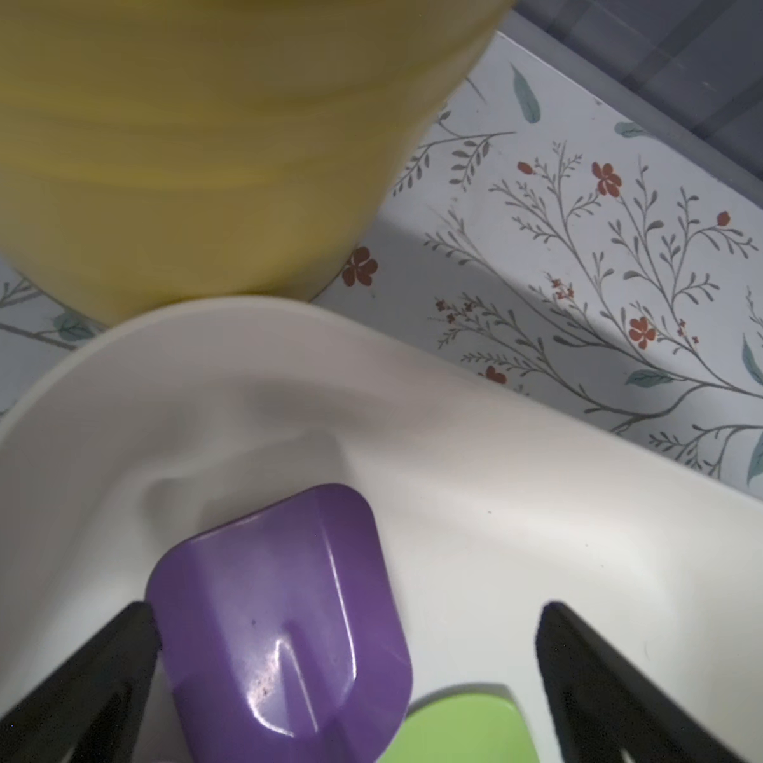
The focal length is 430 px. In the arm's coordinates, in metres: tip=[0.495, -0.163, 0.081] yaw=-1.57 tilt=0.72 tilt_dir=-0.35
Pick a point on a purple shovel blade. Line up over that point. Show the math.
Purple shovel blade: pixel (288, 666)
Going straight down, the gripper lands at: (305, 577)
Offset right in the picture ≈ -0.005 m
Offset up in the picture ≈ -0.024 m
Picture right, in the arm's axes = (cos(yaw), sin(yaw)) = (cos(-1.57), sin(-1.57)) = (0.001, -1.000)
Picture up, in the arm's axes = (-sin(yaw), cos(yaw)) = (1.000, 0.001)
Move = offset right * picture right + offset up * picture up = -0.005 * (0.001, -1.000) + (-0.024) * (1.000, 0.001) = (-0.024, 0.005) m
Target = tip + move = (0.495, -0.163) + (-0.024, 0.005) = (0.471, -0.158) m
Distance to move = sqrt((-0.024)^2 + 0.005^2) = 0.025 m
Already lined up (within 0.02 m)? 0.025 >= 0.02, so no
